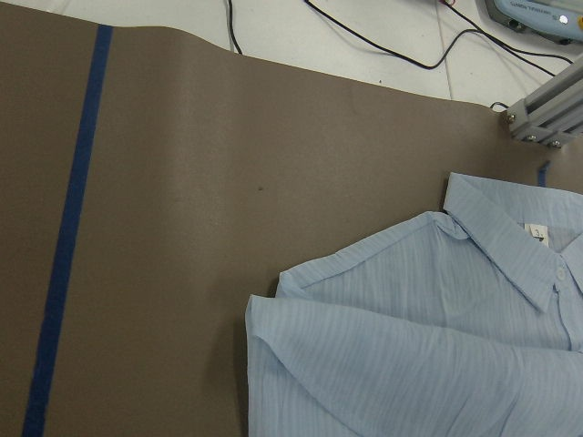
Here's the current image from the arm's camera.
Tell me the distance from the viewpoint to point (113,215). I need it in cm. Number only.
26.8
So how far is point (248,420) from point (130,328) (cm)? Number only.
8.9
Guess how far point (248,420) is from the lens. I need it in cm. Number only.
25.4
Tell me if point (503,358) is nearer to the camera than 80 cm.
Yes.
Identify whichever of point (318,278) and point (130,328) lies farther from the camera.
point (318,278)
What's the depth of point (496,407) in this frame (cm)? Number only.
31.1
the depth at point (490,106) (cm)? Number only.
58.2
